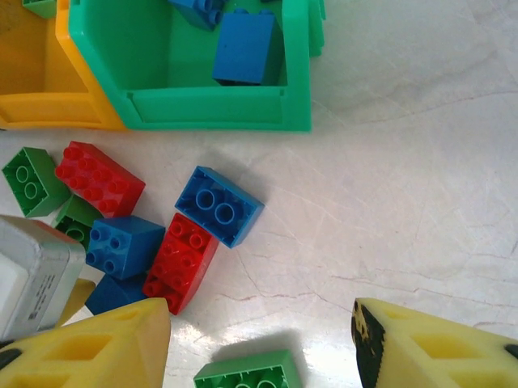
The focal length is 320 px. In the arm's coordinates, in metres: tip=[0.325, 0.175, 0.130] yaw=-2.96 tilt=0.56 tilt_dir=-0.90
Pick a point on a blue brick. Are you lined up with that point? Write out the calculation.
Blue brick: at (220, 206)
Where the gripper would land: (311, 254)
Error right in the picture ≈ -0.053 m
Error up in the picture ≈ 0.031 m
Picture right, in the arm's axes = (cos(yaw), sin(yaw)) = (cos(-2.96), sin(-2.96)) = (-0.984, -0.181)
Picture up, in the arm's axes = (-sin(yaw), cos(yaw)) = (0.181, -0.984)
Move = error right × picture right + error up × picture up = -0.053 × (-0.984, -0.181) + 0.031 × (0.181, -0.984) = (0.058, -0.021) m
Goal = tip + move = (0.325, 0.175) + (0.058, -0.021) = (0.383, 0.154) m
Length of the move = √(0.058² + (-0.021)²) = 0.062 m
Lined up (within 0.02 m)? 0.062 ≥ 0.02, so no
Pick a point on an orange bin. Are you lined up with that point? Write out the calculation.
Orange bin: at (49, 86)
Where the gripper would land: (311, 254)
Error right in the picture ≈ -0.213 m
Error up in the picture ≈ 0.134 m
Picture right, in the arm's axes = (cos(yaw), sin(yaw)) = (cos(-2.96), sin(-2.96)) = (-0.984, -0.181)
Picture up, in the arm's axes = (-sin(yaw), cos(yaw)) = (0.181, -0.984)
Move = error right × picture right + error up × picture up = -0.213 × (-0.984, -0.181) + 0.134 × (0.181, -0.984) = (0.234, -0.093) m
Goal = tip + move = (0.325, 0.175) + (0.234, -0.093) = (0.559, 0.082) m
Length of the move = √(0.234² + (-0.093)²) = 0.252 m
Lined up (within 0.02 m)? 0.252 ≥ 0.02, so no
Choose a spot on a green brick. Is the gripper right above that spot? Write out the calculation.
Green brick: at (40, 193)
Where the gripper would land: (311, 254)
Error right in the picture ≈ -0.209 m
Error up in the picture ≈ 0.043 m
Picture right, in the arm's axes = (cos(yaw), sin(yaw)) = (cos(-2.96), sin(-2.96)) = (-0.984, -0.181)
Picture up, in the arm's axes = (-sin(yaw), cos(yaw)) = (0.181, -0.984)
Move = error right × picture right + error up × picture up = -0.209 × (-0.984, -0.181) + 0.043 × (0.181, -0.984) = (0.213, -0.004) m
Goal = tip + move = (0.325, 0.175) + (0.213, -0.004) = (0.538, 0.171) m
Length of the move = √(0.213² + (-0.004)²) = 0.213 m
Lined up (within 0.02 m)? 0.213 ≥ 0.02, so no
